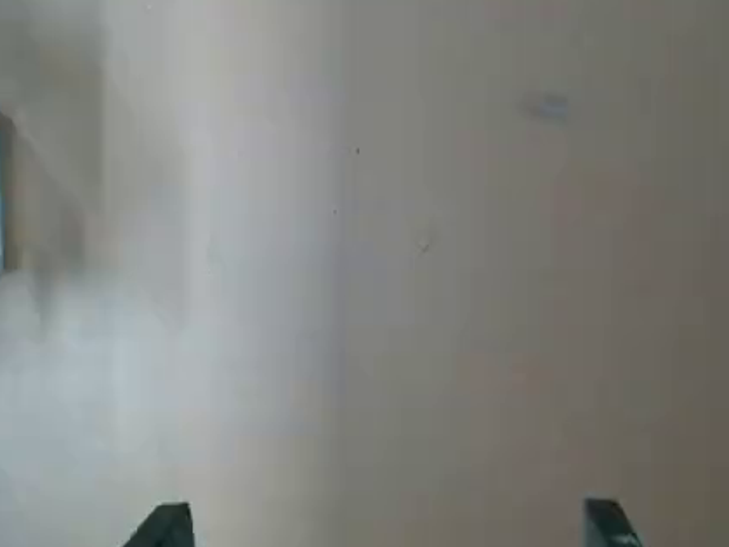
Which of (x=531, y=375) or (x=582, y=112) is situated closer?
(x=582, y=112)

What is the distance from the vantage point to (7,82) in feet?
2.05

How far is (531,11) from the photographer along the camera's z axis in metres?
0.53

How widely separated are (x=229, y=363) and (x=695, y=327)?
414 mm

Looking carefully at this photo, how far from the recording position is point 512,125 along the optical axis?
0.55 meters

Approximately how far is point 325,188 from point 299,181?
0.077 feet

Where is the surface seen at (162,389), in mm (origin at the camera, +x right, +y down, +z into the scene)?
(-188, 109, 651)

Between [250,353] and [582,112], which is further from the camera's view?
[250,353]

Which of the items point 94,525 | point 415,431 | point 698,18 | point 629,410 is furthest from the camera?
point 94,525

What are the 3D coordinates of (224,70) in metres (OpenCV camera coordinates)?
(-0.118, -0.173, 0.585)

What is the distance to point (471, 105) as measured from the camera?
550mm

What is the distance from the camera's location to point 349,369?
0.61 metres

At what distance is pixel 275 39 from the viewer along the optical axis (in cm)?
57.2

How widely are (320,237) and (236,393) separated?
0.553 feet

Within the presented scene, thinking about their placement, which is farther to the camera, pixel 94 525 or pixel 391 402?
pixel 94 525

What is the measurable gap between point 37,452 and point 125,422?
0.331 feet

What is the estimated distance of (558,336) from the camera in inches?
22.44

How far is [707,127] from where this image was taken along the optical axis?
51.7 centimetres

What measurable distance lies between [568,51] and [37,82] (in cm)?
46.1

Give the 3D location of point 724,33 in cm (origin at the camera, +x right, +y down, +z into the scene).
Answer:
(28.4, -19.0, 50.3)

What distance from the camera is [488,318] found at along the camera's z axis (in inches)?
22.80

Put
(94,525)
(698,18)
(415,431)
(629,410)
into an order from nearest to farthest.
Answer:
(698,18)
(629,410)
(415,431)
(94,525)

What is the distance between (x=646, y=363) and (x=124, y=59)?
1.715 feet
